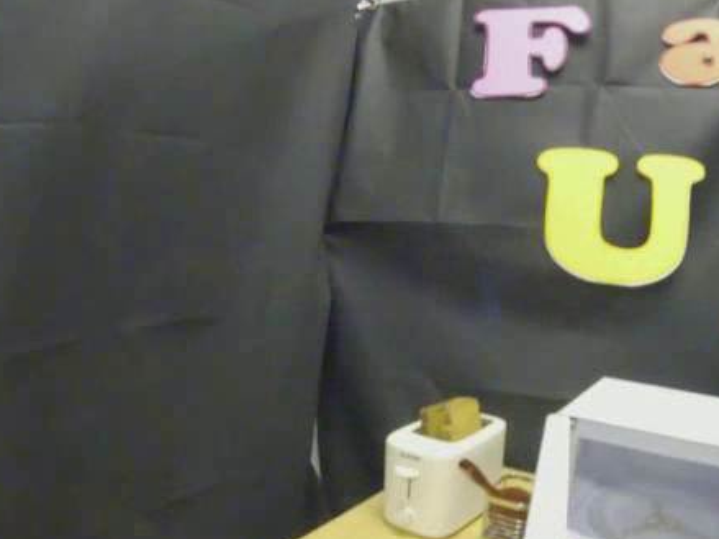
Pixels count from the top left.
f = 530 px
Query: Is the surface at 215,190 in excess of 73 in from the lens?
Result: no
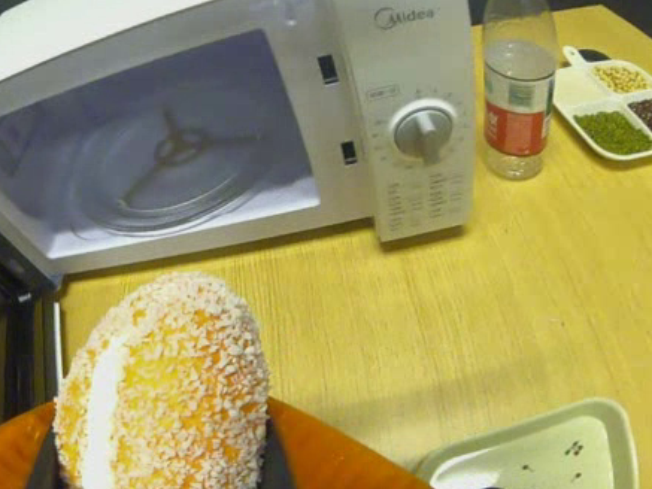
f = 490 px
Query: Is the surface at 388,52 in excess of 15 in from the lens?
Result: no
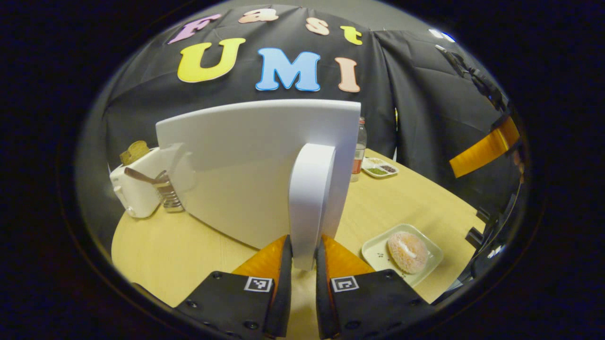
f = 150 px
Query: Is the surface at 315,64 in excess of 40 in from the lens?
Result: no
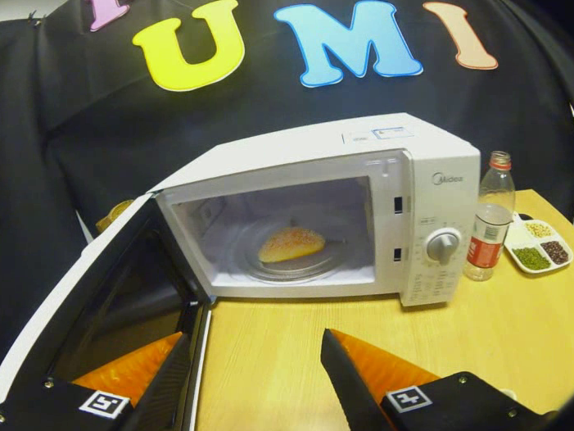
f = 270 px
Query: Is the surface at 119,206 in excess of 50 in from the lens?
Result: no
